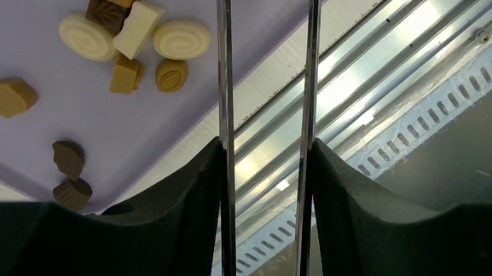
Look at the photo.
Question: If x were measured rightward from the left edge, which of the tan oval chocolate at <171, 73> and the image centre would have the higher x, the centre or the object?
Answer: The centre

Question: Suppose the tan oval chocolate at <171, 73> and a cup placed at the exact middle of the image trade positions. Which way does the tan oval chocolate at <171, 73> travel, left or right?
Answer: Right

